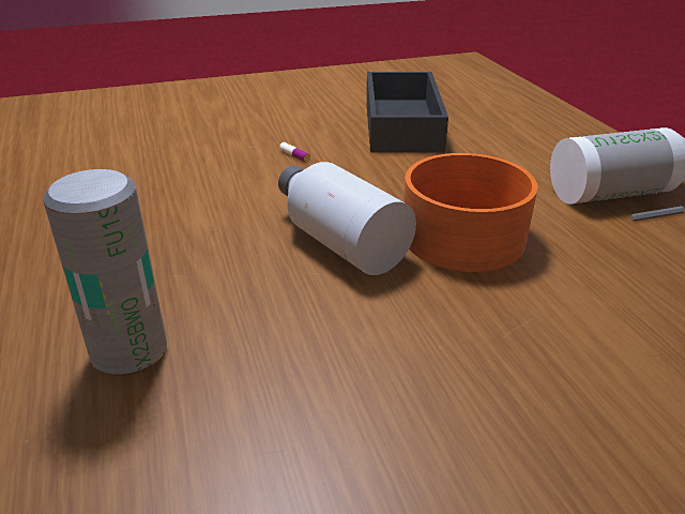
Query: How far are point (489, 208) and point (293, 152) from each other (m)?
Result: About 0.239 meters
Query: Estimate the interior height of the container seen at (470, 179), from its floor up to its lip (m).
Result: About 0.057 meters
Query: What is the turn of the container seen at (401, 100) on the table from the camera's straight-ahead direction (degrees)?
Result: About 0°
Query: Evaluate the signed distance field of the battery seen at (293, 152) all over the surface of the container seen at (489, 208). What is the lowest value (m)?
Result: About 0.168 meters
